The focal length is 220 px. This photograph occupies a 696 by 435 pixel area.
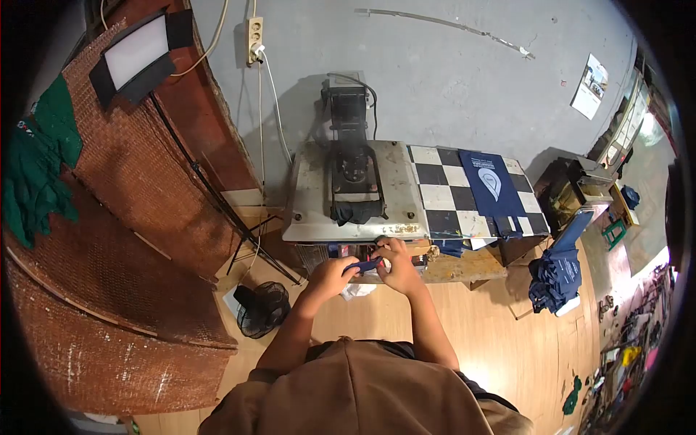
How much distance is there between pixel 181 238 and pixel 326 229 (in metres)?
1.05

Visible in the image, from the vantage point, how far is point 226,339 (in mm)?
1108

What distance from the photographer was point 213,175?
1536 millimetres

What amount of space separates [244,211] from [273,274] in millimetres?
657

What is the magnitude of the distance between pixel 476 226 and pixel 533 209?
0.45m

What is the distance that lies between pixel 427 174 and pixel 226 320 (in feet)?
5.32

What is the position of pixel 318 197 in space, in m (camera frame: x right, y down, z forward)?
(-0.070, -0.049, 0.596)

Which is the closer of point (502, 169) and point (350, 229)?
point (350, 229)

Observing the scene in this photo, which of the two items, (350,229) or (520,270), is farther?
(520,270)

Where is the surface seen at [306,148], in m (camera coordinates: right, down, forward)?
(-0.130, -0.231, 0.731)

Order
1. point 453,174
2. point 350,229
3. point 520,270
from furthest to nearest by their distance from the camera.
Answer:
point 520,270, point 453,174, point 350,229

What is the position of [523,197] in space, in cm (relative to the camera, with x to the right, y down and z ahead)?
(91.3, -9.1, 86.1)

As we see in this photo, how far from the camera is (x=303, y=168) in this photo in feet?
2.19

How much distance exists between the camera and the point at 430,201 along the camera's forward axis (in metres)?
0.84

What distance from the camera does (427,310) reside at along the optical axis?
41.0 centimetres

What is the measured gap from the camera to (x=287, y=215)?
0.59 meters

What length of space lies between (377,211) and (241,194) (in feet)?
4.94

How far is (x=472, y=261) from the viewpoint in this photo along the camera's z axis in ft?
3.87

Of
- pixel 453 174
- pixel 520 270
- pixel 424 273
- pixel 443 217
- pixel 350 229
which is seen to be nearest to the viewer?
pixel 350 229

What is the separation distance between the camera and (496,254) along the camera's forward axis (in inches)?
46.76

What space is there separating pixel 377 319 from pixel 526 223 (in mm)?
1076

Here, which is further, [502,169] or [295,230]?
[502,169]

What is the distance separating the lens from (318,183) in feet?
2.05
